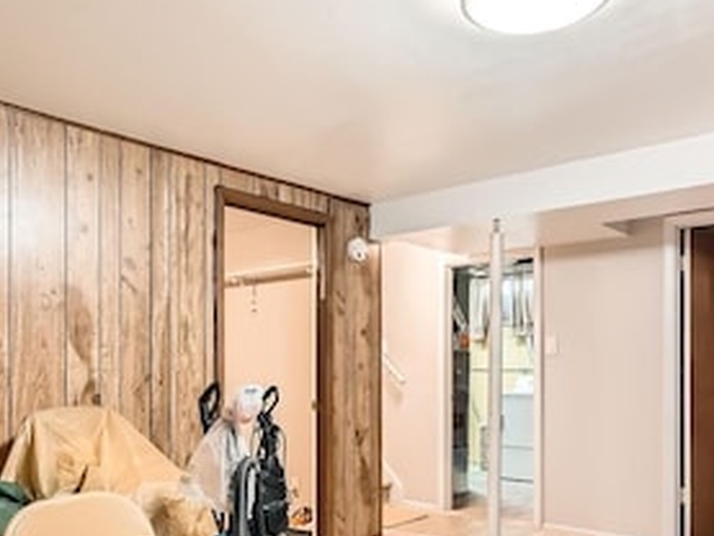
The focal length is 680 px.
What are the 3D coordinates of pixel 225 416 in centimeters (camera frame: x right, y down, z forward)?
(-52, 60, 261)

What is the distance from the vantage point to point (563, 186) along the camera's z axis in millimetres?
3603

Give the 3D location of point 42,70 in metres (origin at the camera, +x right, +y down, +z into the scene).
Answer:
(-1.10, -0.67, 2.52)

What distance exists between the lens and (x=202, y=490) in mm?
2410

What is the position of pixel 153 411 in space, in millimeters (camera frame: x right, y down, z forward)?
(-956, 687, 3121)

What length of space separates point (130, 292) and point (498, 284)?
6.60ft

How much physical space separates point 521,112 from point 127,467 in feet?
6.97

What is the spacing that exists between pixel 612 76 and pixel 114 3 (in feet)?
5.50

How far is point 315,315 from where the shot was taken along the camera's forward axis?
13.4 feet

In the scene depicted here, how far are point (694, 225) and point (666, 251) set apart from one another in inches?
8.3

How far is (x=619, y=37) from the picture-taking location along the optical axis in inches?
88.7

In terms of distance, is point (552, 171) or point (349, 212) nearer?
point (552, 171)

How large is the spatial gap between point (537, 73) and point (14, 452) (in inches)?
92.8

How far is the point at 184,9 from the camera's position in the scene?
2.12 metres

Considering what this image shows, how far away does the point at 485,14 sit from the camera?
1.95 meters

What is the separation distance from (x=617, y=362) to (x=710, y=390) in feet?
1.96

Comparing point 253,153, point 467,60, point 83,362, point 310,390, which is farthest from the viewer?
point 310,390

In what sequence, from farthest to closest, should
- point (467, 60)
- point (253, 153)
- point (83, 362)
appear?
point (253, 153), point (83, 362), point (467, 60)

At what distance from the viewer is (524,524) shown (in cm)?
459

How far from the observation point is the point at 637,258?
432 cm

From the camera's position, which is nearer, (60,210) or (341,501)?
(60,210)

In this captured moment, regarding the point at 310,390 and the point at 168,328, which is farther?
the point at 310,390

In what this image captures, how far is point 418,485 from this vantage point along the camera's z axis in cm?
516
